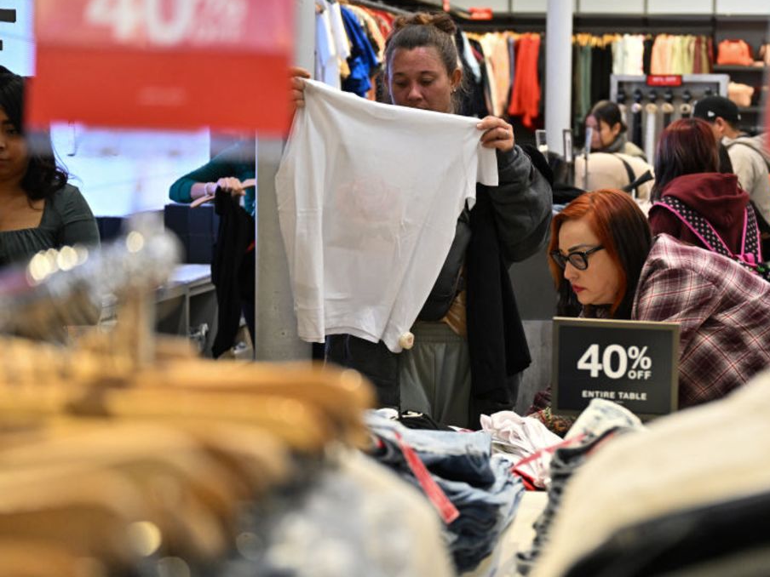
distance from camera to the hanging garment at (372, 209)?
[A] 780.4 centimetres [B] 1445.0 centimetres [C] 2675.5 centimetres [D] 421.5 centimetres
[D] 421.5 centimetres
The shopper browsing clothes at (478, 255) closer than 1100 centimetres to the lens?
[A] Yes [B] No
[A] Yes
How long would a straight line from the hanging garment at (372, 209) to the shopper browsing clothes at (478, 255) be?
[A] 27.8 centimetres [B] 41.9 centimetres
[A] 27.8 centimetres
